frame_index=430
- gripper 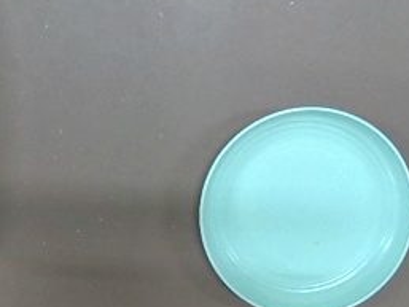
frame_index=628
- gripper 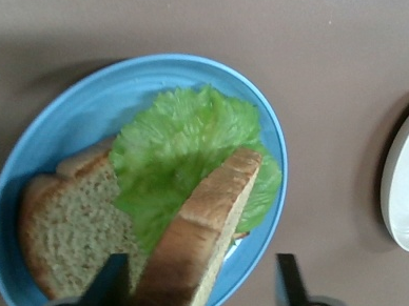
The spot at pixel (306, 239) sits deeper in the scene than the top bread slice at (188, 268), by 253 millimetres.
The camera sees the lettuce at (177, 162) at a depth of 255 millimetres.
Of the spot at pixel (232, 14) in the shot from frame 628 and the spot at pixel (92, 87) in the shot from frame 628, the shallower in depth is the spot at pixel (92, 87) in the shot from frame 628.
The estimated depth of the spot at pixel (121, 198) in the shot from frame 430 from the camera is 585 millimetres.
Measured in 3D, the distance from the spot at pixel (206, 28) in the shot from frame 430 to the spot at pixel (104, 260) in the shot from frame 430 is 241 millimetres.
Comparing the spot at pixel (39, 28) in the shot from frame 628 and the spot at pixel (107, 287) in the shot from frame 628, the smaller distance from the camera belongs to the spot at pixel (107, 287) in the shot from frame 628.
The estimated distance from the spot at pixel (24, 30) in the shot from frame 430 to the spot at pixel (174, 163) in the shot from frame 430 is 186 millimetres.
